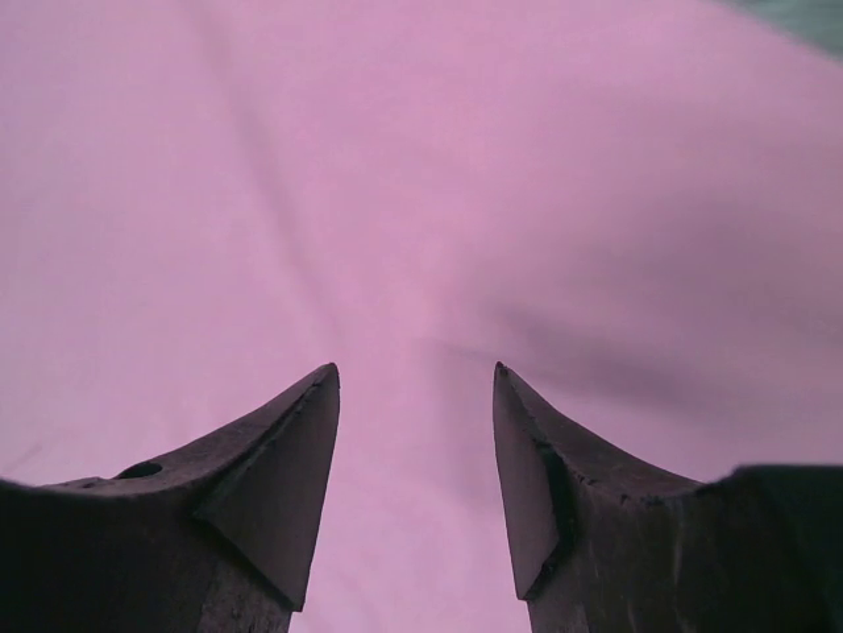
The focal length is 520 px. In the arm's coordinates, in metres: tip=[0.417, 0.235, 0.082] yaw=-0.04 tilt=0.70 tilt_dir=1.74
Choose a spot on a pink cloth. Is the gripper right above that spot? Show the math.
Pink cloth: at (586, 194)
Spot straight below the gripper: (448, 327)
Error right in the image ≈ 0.053 m
Error up in the image ≈ 0.052 m
Image right, in the arm's axes = (cos(yaw), sin(yaw)) = (cos(-0.04), sin(-0.04)) = (0.999, -0.040)
Image up, in the arm's axes = (-sin(yaw), cos(yaw)) = (0.040, 0.999)
Move = error right · image right + error up · image up = 0.053 · (0.999, -0.040) + 0.052 · (0.040, 0.999) = (0.055, 0.050) m
Goal = tip + move = (0.417, 0.235) + (0.055, 0.050) = (0.472, 0.285) m
Distance to move = √(0.055² + 0.050²) = 0.074 m
Lined up (within 0.02 m)? 0.074 ≥ 0.02, so no
